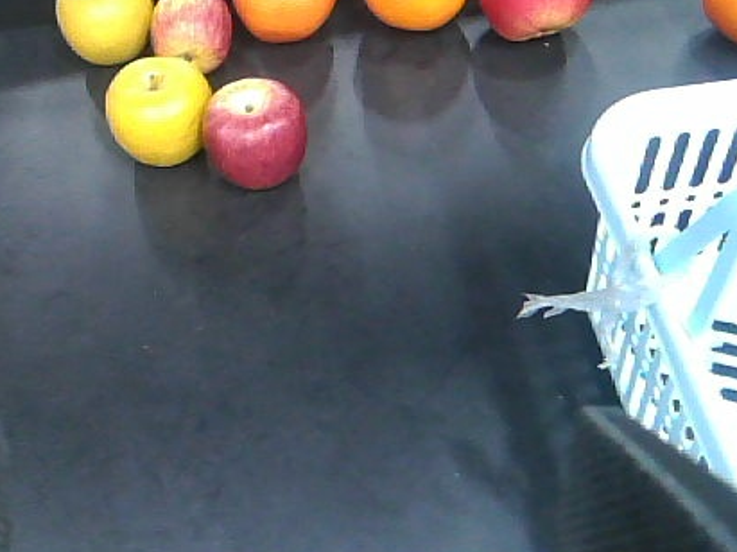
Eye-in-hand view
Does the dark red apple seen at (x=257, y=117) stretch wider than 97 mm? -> No
